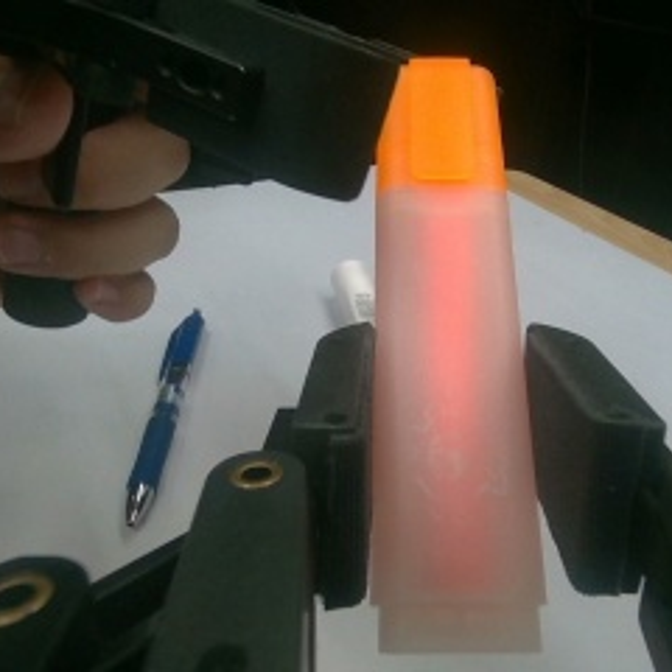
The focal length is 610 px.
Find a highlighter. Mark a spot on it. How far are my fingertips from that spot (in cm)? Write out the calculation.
Where the fingertips would meet: at (432, 371), depth ≈ 11.2 cm
Highlighter: at (455, 522), depth ≈ 8.0 cm
Forward = object depth - fingertip depth = 8.0 - 11.2 = -3.2 cm
Right of the fingertips ≈ 0.0 cm
Down from the fingertips ≈ 1.8 cm
Total distance = √(forward² + right² + down²) = √((-3.2)² + 0.0² + 1.8²) = 3.7 cm
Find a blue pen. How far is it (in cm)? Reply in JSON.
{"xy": [189, 334], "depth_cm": 31.8}
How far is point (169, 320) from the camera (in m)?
0.345
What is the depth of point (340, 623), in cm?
20.1
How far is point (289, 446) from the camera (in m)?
0.071
